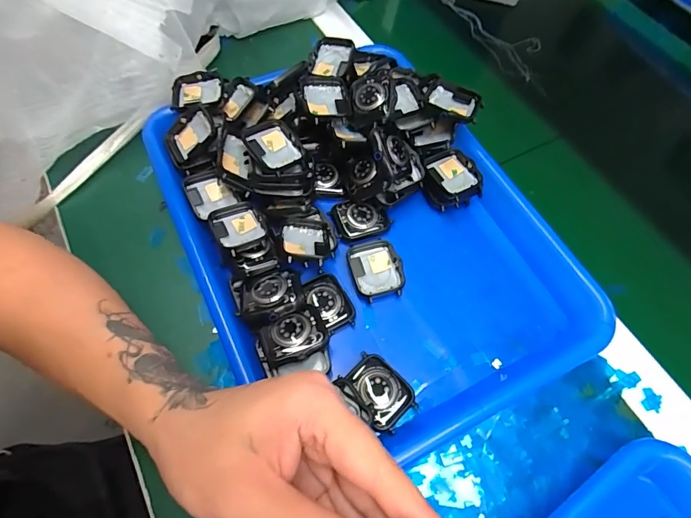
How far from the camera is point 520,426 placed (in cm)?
26.9

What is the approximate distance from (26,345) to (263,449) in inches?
7.01

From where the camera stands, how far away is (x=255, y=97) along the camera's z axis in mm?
336

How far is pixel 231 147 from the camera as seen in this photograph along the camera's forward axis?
1.075 ft

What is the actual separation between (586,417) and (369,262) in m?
0.18

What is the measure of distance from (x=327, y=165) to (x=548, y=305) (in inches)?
8.03

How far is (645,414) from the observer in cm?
27.9

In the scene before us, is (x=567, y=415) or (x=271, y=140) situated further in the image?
(x=271, y=140)

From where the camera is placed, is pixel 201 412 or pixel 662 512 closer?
pixel 201 412

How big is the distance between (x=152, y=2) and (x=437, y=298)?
311 mm

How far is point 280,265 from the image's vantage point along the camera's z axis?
294 mm

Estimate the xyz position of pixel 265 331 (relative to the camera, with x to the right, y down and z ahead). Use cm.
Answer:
(-5.4, 4.9, 27.7)

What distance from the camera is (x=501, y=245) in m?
0.33

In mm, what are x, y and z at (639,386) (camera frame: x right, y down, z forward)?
(205, 89, 286)

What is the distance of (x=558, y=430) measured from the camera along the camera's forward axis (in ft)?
0.89

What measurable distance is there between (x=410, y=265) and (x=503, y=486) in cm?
16.1

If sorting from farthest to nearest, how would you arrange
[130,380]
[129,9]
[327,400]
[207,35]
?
[207,35] > [129,9] > [130,380] > [327,400]

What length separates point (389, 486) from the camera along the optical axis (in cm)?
15.4

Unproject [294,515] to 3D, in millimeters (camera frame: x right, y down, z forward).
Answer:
(-20, 98, 157)

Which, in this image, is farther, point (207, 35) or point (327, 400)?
point (207, 35)

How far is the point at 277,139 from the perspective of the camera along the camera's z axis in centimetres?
32.2

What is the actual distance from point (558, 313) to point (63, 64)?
1.435ft

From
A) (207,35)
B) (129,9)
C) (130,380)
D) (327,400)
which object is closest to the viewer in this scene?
(327,400)
